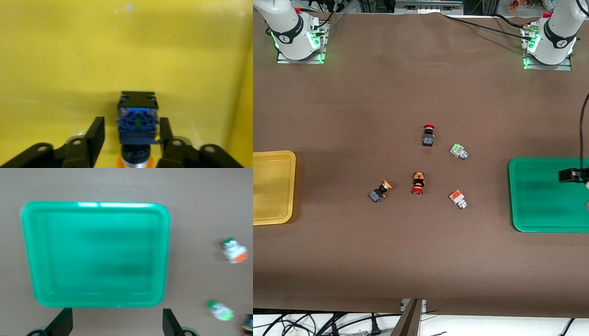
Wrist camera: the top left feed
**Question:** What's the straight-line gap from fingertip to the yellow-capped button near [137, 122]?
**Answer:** The yellow-capped button near [137, 122] is 1.0 cm away.

